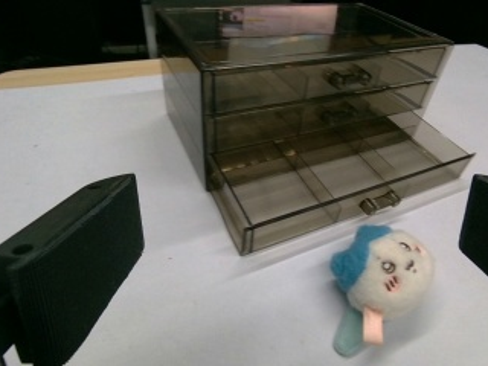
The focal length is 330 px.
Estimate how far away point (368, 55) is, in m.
0.254
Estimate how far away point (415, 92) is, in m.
0.311
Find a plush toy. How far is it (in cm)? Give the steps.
Location: (383, 270)
Opposite edges: (334, 255), (397, 314)
Size in the image = √((397 - 334)² + (314 - 255)²) = 86 px
True size ≈ 4.8 cm
Depth = focal length × true size / size in the image = 330 × 4.8 / 86 = 18.4 cm
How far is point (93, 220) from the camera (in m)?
0.069
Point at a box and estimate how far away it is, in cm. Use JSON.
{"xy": [299, 80], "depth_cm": 24.1}
